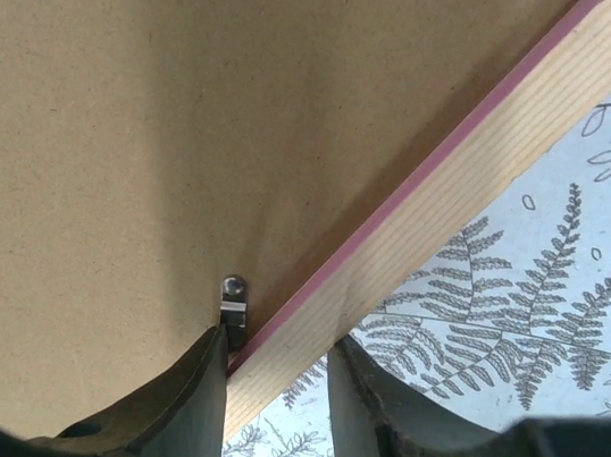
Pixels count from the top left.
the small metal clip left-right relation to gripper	left
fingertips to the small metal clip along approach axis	5 mm
